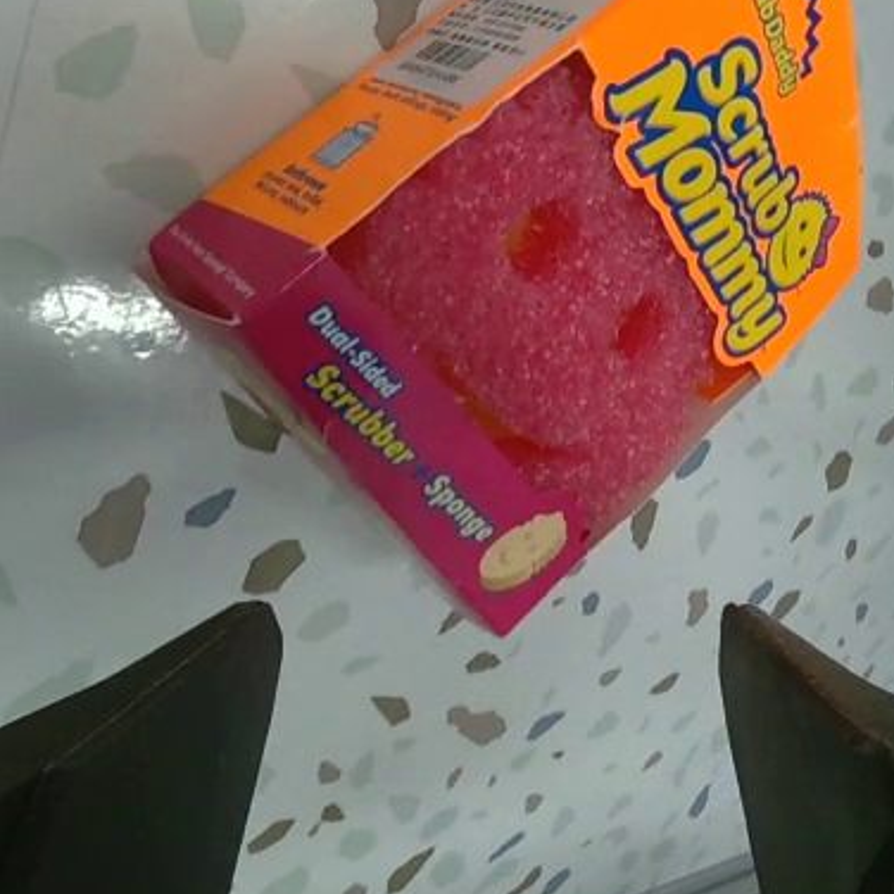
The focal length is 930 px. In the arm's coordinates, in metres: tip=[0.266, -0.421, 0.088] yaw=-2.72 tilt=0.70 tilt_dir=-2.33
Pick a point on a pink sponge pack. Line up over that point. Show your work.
Pink sponge pack: pixel (517, 262)
Spot straight below the gripper: (384, 522)
Error right in the image ≈ 0.030 m
Error up in the image ≈ 0.042 m
Image right, in the arm's axes = (cos(yaw), sin(yaw)) = (cos(-2.72), sin(-2.72)) = (-0.912, -0.409)
Image up, in the arm's axes = (-sin(yaw), cos(yaw)) = (0.409, -0.912)
Move = error right × image right + error up × image up = 0.030 × (-0.912, -0.409) + 0.042 × (0.409, -0.912) = (-0.010, -0.051) m
Goal = tip + move = (0.266, -0.421) + (-0.010, -0.051) = (0.256, -0.472) m
Distance to move = √((-0.010)² + (-0.051)²) = 0.052 m
Lined up before the move (within 0.02 m)? 0.052 ≥ 0.02, so no
